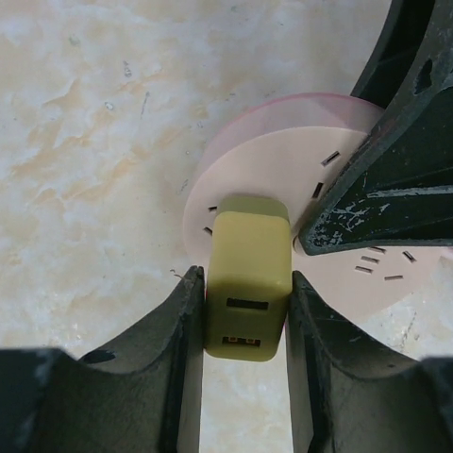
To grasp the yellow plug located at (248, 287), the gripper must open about 2.5 cm.
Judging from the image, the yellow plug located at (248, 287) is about 5.7 cm long.
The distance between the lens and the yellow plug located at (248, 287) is 12.0 cm.
